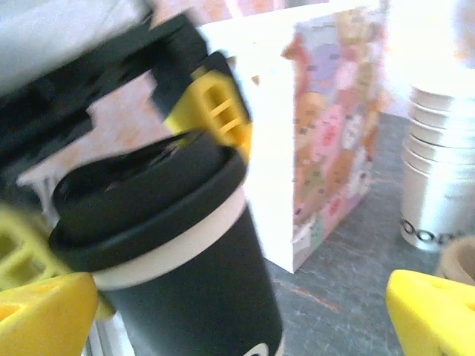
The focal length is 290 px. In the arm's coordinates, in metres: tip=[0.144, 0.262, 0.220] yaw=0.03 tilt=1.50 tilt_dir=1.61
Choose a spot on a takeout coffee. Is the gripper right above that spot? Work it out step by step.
Takeout coffee: at (185, 274)
Where the gripper would land: below the image
Offset right in the image ≈ -0.020 m
Offset up in the image ≈ 0.007 m
Image right, in the arm's axes = (cos(yaw), sin(yaw)) = (cos(0.03), sin(0.03)) = (1.000, 0.030)
Image up, in the arm's axes = (-sin(yaw), cos(yaw)) = (-0.030, 1.000)
Move = offset right · image right + offset up · image up = -0.020 · (1.000, 0.030) + 0.007 · (-0.030, 1.000) = (-0.020, 0.006) m
New position = tip + move = (0.144, 0.262) + (-0.020, 0.006) = (0.124, 0.268) m
Length of the move = √((-0.020)² + 0.006²) = 0.021 m
Lined up (within 0.02 m)? 0.021 ≥ 0.02, so no
